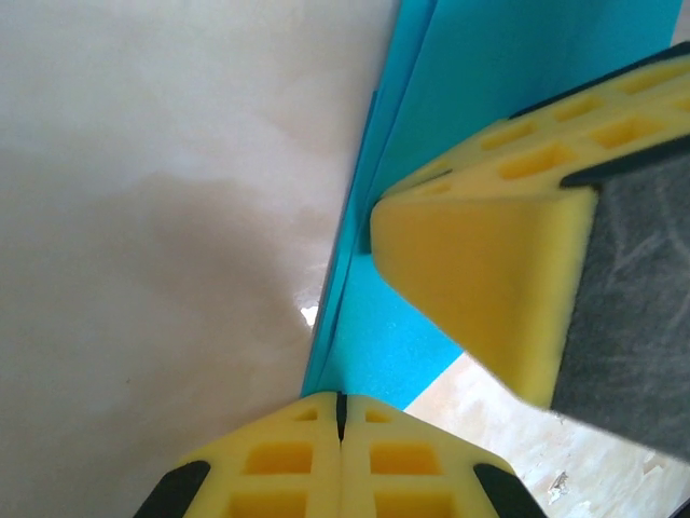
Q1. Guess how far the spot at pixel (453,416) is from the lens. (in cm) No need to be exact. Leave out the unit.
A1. 12

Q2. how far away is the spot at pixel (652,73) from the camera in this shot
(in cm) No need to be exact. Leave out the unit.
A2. 8

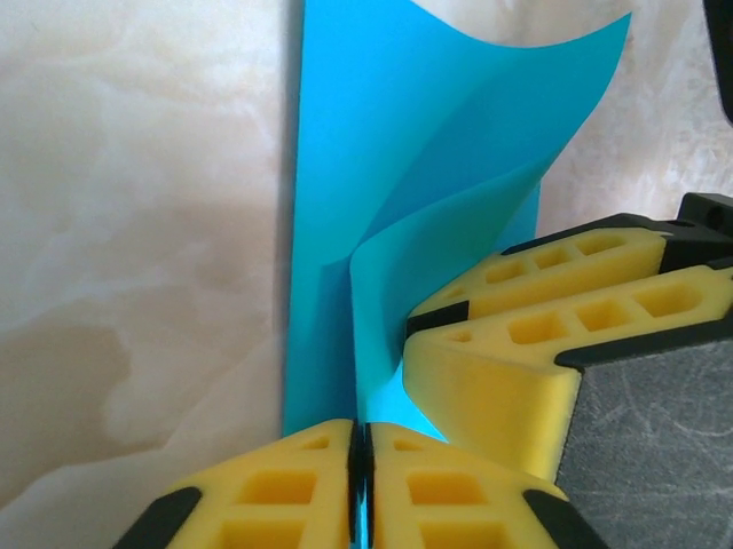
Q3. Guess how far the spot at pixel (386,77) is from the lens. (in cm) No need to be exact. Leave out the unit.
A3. 10

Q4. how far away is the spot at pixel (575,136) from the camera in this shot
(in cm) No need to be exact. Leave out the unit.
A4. 16

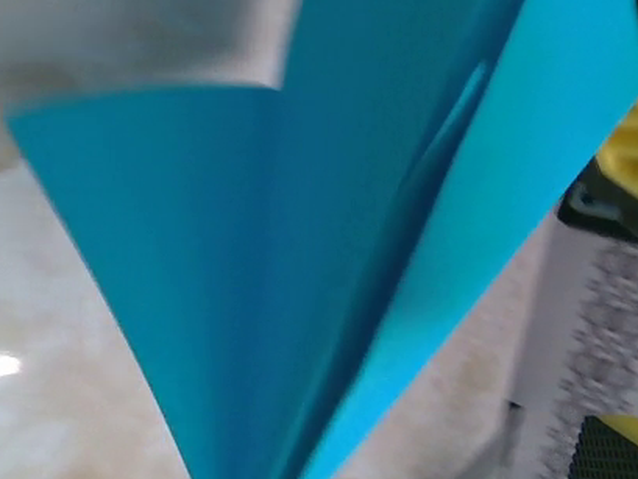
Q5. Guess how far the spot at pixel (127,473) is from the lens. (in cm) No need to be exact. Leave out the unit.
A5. 20

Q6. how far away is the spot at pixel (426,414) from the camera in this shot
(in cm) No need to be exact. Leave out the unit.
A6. 45

